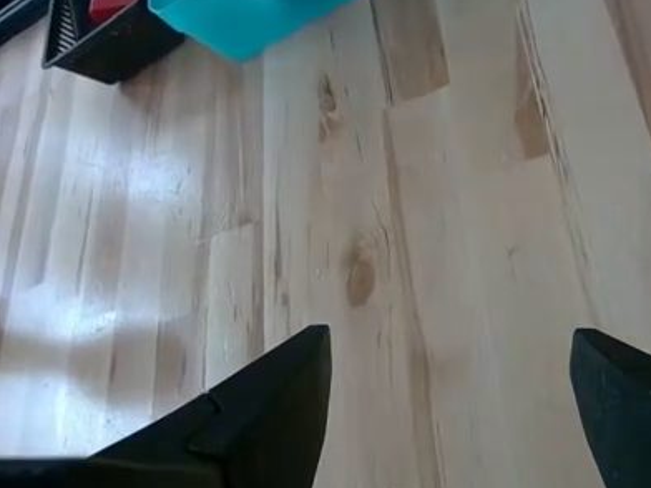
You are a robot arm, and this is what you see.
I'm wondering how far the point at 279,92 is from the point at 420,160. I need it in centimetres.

13.4 cm

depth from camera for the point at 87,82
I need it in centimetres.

54.4 cm

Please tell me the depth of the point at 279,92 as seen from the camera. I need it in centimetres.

38.4 cm

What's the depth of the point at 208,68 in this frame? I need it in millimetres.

441 mm

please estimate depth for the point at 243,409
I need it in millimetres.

72 mm

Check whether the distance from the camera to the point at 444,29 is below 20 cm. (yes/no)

no

